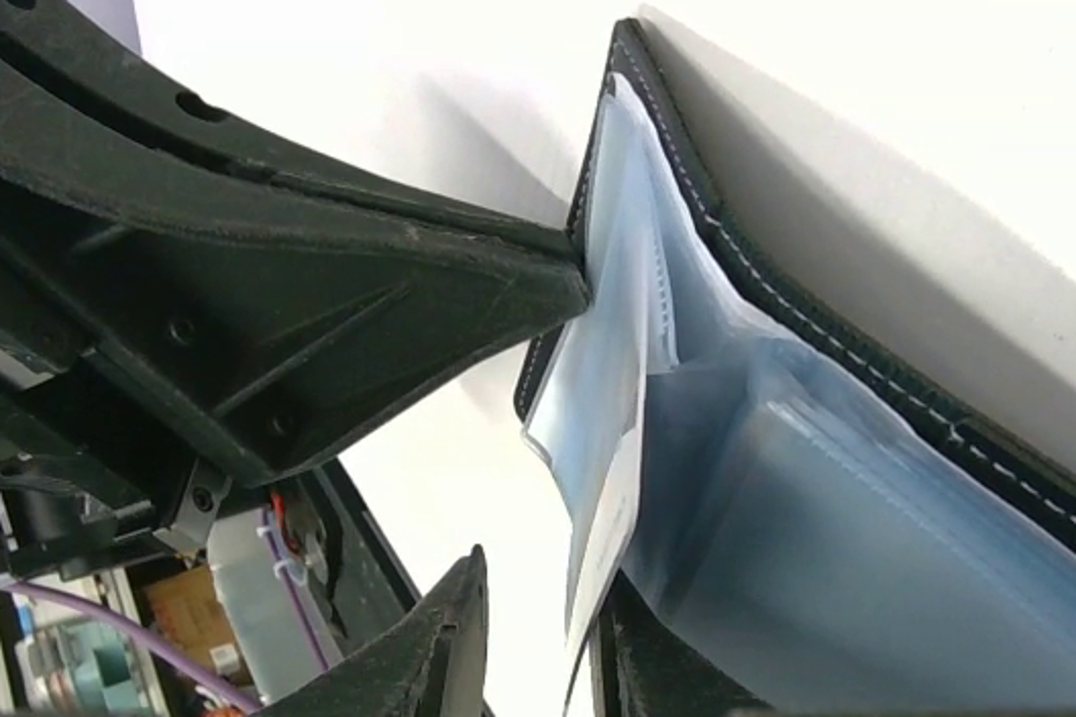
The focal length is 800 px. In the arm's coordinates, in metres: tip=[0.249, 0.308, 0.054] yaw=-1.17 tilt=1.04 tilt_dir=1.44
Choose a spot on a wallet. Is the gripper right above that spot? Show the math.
Wallet: pixel (856, 610)
Spot straight below the gripper: (694, 516)
Offset right in the picture ≈ 0.055 m
Offset up in the picture ≈ 0.015 m, ignoring height (the point only appears below the landing spot because of the viewpoint)
Picture right, in the arm's axes = (cos(yaw), sin(yaw)) = (cos(-1.17), sin(-1.17)) = (0.390, -0.921)
Picture up, in the arm's axes = (-sin(yaw), cos(yaw)) = (0.921, 0.390)
Move = offset right × picture right + offset up × picture up = 0.055 × (0.390, -0.921) + 0.015 × (0.921, 0.390) = (0.035, -0.045) m
New position = tip + move = (0.249, 0.308) + (0.035, -0.045) = (0.284, 0.263) m
Length of the move = √(0.035² + (-0.045)²) = 0.057 m
Lined up (within 0.02 m)? 0.057 ≥ 0.02, so no
